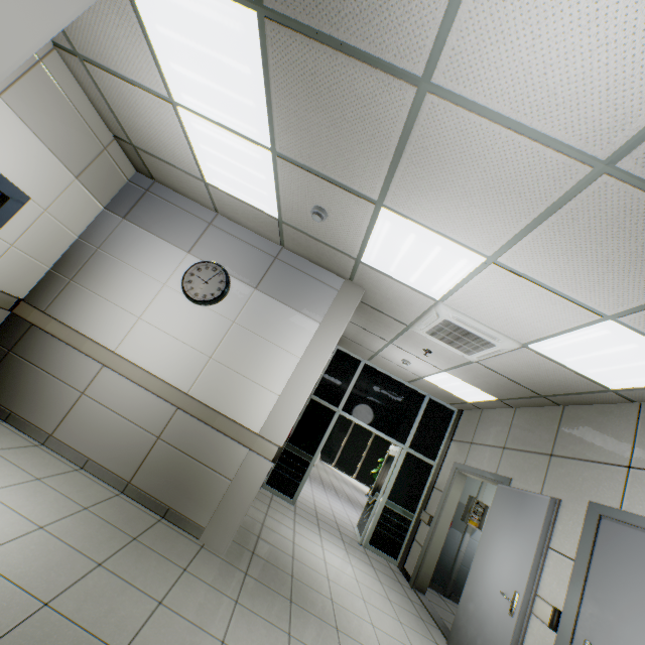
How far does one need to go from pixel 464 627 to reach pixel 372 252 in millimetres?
4472

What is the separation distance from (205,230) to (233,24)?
102 inches

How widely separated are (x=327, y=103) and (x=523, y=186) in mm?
1322

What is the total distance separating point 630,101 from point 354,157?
1.48m

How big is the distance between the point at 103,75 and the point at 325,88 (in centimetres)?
237

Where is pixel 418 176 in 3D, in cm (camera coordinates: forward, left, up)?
(222, -66, 100)

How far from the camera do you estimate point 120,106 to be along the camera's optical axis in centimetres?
324

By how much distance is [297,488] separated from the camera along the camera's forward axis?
6.46 meters

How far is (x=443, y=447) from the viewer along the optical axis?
681 centimetres

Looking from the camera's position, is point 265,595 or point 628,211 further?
point 265,595

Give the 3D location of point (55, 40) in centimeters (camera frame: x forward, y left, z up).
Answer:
(285, 235, 249)

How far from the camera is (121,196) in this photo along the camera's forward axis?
170 inches

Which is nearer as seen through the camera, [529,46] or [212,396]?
[529,46]

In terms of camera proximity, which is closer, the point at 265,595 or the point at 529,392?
the point at 265,595

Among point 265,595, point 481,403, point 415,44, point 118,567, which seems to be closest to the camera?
point 415,44

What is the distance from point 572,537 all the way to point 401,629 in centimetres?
220

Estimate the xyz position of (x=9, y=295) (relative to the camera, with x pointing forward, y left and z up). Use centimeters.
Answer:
(362, 351, 30)

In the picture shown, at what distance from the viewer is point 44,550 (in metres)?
2.12

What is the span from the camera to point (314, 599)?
337 cm

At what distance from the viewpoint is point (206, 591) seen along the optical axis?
258cm

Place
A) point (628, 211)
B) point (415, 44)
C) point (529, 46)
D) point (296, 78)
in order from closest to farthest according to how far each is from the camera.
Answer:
1. point (529, 46)
2. point (415, 44)
3. point (628, 211)
4. point (296, 78)

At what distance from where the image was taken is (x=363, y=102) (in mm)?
1946

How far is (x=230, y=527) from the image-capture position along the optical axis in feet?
10.8
